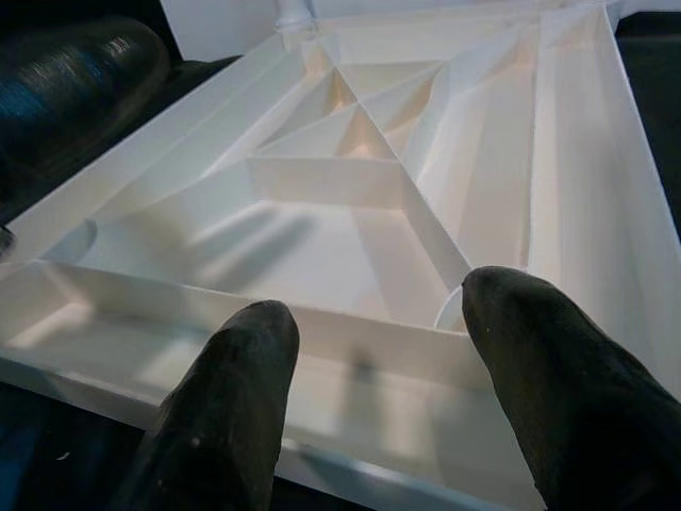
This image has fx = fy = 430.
How far back from the lens is point (x=341, y=389)?
Answer: 149 millimetres
Distance of point (x=304, y=229) from the lens?
Answer: 228 millimetres
From where this photo was taken, how far away is point (x=348, y=368)?
Answer: 155 millimetres
distance from camera to point (x=577, y=396)?
Answer: 61 millimetres
What's the camera's distance to point (x=280, y=237)?
Answer: 227 millimetres
From this vantage point, how far off is point (x=90, y=330)?
Answer: 191 millimetres
